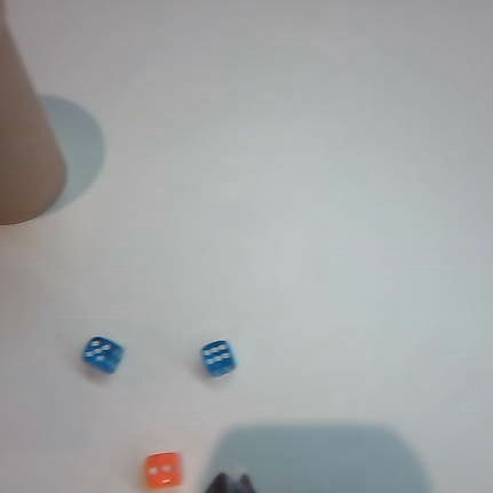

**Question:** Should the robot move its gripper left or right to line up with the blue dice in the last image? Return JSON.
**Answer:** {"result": "left"}

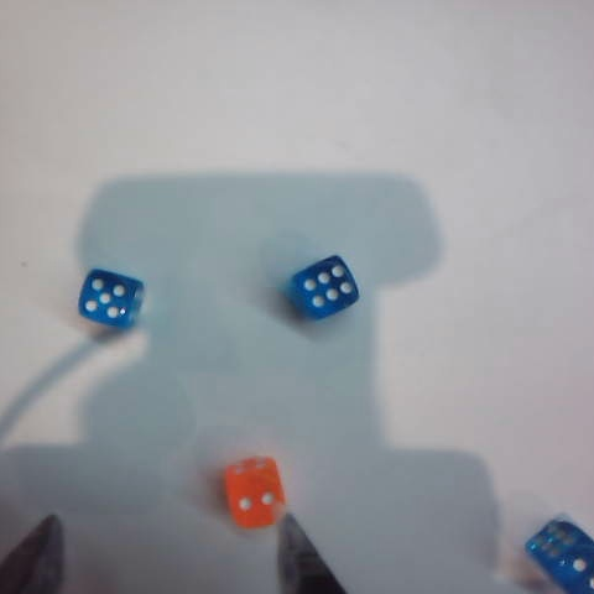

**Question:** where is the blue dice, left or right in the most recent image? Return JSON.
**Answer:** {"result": "left"}

